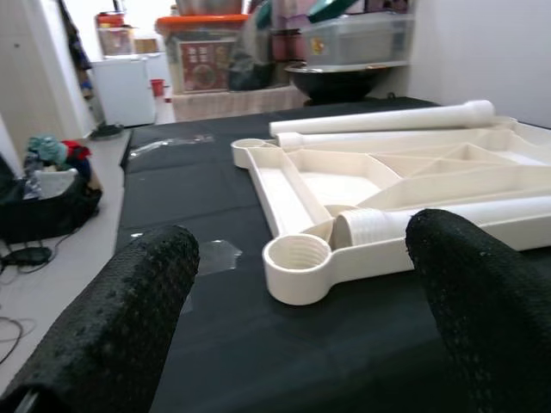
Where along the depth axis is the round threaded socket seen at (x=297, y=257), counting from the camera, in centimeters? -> 27.3 centimeters.
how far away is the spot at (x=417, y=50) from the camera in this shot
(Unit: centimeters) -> 98.6 centimeters.
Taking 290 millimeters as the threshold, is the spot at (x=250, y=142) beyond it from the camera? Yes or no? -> Yes.
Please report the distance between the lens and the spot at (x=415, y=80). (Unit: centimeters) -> 100.9 centimeters.
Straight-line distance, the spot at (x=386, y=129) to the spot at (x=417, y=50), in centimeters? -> 56.7 centimeters.
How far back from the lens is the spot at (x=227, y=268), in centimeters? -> 31.4 centimeters.
